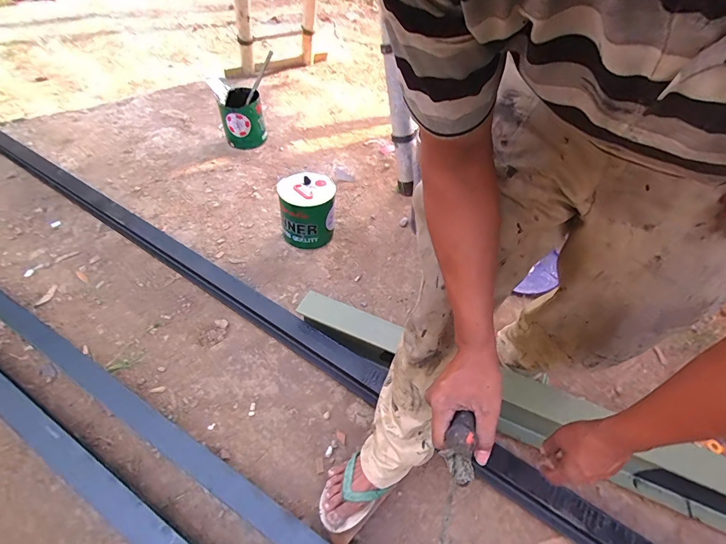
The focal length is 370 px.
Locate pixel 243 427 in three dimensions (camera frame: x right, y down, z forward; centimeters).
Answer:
(-29.3, 38.3, 91.2)

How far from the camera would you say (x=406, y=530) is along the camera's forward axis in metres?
0.791

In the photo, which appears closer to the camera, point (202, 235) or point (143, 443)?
point (143, 443)

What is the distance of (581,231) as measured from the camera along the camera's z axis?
0.491 metres

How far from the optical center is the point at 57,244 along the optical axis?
1272 mm

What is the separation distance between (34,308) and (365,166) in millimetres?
1283

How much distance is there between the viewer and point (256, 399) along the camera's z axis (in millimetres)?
955

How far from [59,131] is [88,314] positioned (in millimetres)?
1142

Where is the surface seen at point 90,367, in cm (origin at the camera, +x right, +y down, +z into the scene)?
(-71.2, 24.8, 96.9)

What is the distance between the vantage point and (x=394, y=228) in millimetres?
1424

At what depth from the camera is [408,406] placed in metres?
0.673

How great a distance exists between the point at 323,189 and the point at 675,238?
95.7cm

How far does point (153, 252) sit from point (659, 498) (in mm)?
1459

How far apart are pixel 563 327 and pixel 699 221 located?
0.274 metres

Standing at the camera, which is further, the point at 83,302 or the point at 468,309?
the point at 83,302

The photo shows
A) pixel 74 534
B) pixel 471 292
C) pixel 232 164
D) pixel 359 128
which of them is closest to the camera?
pixel 471 292

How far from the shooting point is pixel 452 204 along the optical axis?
41.7 centimetres

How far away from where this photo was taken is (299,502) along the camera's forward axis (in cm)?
81.5

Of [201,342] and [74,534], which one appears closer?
[74,534]

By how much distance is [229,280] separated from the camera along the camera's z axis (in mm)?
1070

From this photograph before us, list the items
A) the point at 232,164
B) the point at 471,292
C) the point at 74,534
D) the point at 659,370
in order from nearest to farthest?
1. the point at 471,292
2. the point at 74,534
3. the point at 659,370
4. the point at 232,164

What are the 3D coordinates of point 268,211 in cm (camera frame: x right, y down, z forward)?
(-36.6, -23.2, 143.4)

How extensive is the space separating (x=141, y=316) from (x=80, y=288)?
0.834 ft
